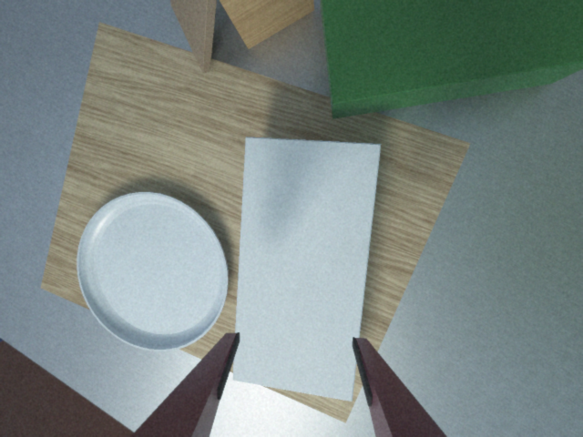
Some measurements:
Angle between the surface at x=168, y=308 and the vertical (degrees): 90 deg
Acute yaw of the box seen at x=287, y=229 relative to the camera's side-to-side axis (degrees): 86 deg
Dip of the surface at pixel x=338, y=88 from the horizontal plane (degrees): 0 deg
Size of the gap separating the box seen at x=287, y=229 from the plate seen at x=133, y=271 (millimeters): 19 mm
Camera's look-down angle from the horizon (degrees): 80 deg
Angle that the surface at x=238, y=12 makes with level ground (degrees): 90 deg
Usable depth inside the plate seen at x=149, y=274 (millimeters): 10 mm
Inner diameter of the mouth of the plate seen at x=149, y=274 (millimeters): 139 mm
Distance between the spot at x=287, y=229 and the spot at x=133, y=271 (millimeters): 162 mm
